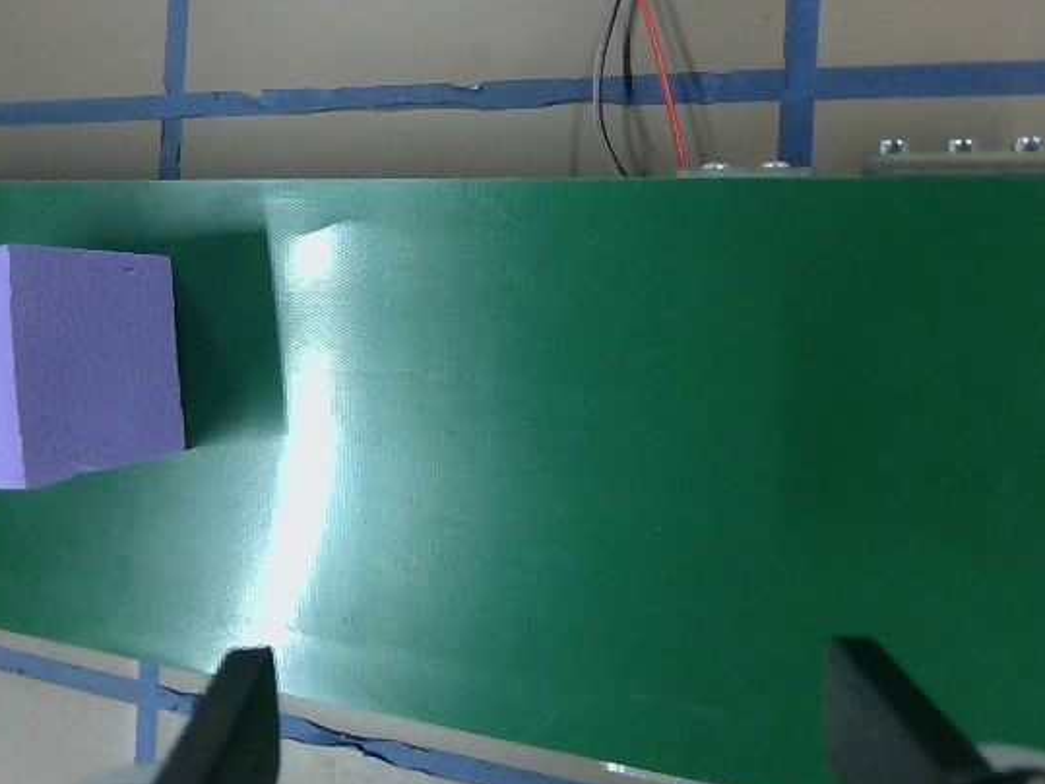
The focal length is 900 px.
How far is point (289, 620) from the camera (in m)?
0.264
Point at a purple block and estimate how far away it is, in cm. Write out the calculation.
Position in the image: (20, 365)
Edges: (8, 245), (27, 487)
Size in the image = √((27 - 8)² + (487 - 245)²) = 243 px
Physical size ≈ 6.3 cm
Depth = focal length × physical size / size in the image = 900 × 6.3 / 243 = 23.3 cm
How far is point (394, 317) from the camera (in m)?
0.256
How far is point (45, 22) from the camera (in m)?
0.385
